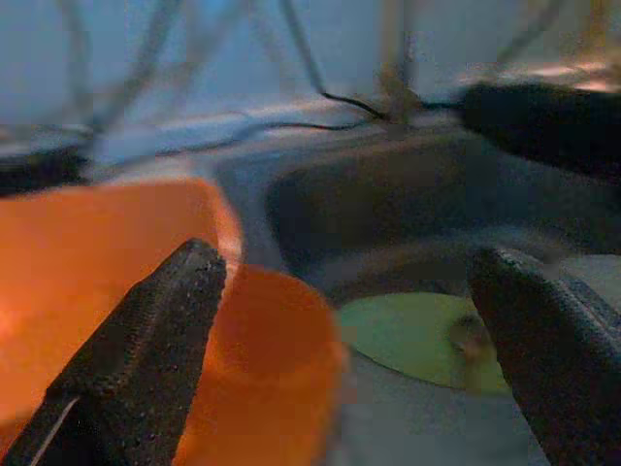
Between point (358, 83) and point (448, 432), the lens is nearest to point (448, 432).
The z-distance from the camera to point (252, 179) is 428 mm.
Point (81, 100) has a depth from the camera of 430 mm.
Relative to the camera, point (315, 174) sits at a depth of 470 mm.
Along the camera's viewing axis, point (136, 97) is 459 mm out.
